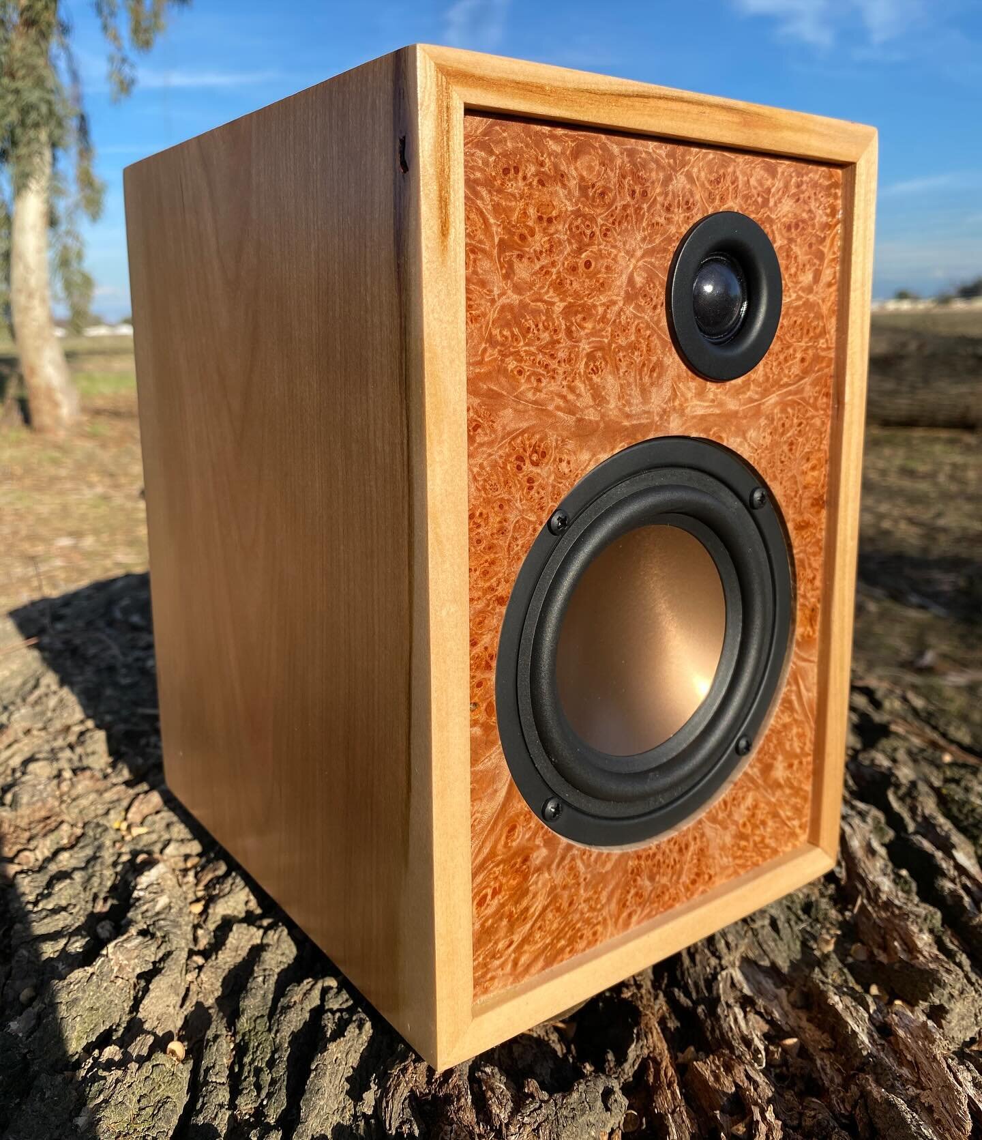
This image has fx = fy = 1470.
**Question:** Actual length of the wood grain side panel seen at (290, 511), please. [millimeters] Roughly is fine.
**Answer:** 310 mm

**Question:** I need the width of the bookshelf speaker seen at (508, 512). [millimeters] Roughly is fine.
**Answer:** 228 mm

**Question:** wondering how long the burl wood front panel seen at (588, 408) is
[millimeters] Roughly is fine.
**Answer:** 251 mm

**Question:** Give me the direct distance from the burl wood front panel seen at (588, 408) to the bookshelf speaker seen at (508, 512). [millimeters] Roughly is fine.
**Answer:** 42 mm

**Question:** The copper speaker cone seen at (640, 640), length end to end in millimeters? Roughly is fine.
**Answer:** 79 mm

